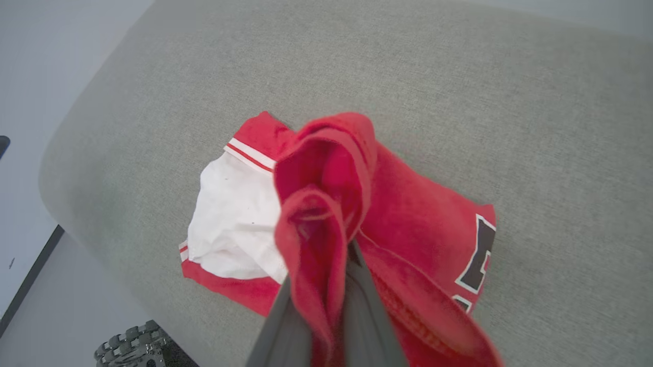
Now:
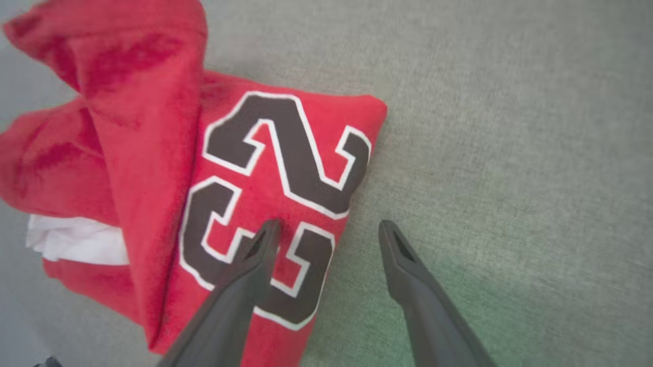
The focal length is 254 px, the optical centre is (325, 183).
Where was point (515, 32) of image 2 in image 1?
[542, 137]
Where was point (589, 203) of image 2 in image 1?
[577, 271]
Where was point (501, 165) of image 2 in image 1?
[520, 238]
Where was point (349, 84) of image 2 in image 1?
[416, 163]
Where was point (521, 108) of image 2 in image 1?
[539, 198]
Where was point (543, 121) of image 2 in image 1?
[553, 209]
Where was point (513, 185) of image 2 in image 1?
[527, 253]
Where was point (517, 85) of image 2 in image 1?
[538, 180]
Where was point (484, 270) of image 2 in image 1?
[502, 307]
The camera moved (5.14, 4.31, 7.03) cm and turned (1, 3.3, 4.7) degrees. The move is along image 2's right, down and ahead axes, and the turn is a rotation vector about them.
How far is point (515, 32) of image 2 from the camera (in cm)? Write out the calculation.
In image 1: (542, 137)
Lens distortion: small
With the camera's turn undone = (542, 137) rotated by (-1, -3.3, -4.7) degrees = (513, 127)
Parallax in y = 127 − 32 = 95 px
Pixels from centre = 127 − 183 = -56 px
Depth = (focal length × move down − pixels from centre × move ahead) / parallax = (254 × 4.31 − (-56) × 7.03) / 95 = (1094.74 − (-393.68)) / 95 = 1488.42 / 95 = 15.7 cm
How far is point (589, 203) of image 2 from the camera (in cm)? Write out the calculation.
In image 1: (577, 271)
Lens distortion: too large to triangulate
Depth by eye ≈ 11.6 cm
